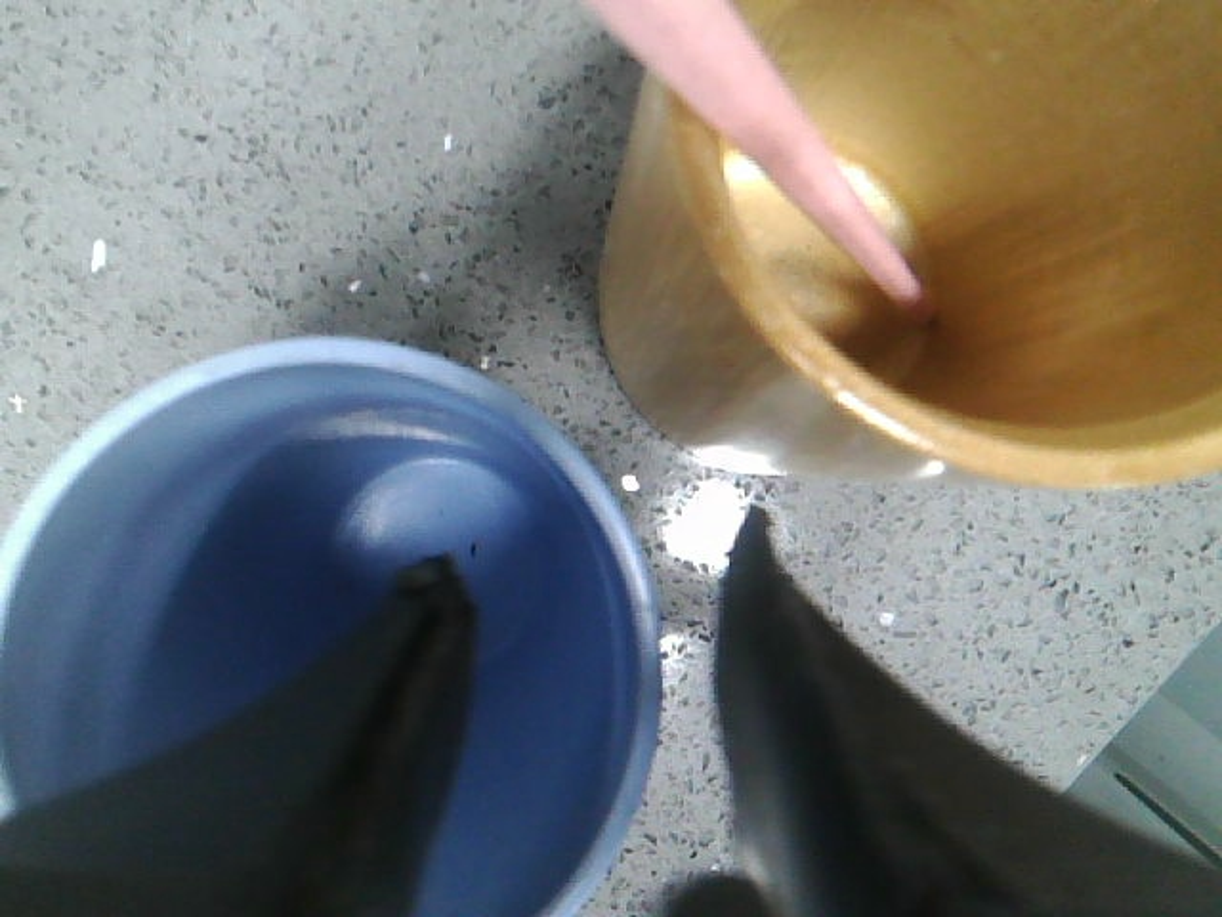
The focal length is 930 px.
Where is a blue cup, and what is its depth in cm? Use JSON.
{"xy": [239, 511], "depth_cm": 15.7}
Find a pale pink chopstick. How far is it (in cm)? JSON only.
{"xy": [694, 42], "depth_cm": 7.5}
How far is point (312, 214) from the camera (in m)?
0.213
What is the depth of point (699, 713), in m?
0.213
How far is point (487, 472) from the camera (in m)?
0.206
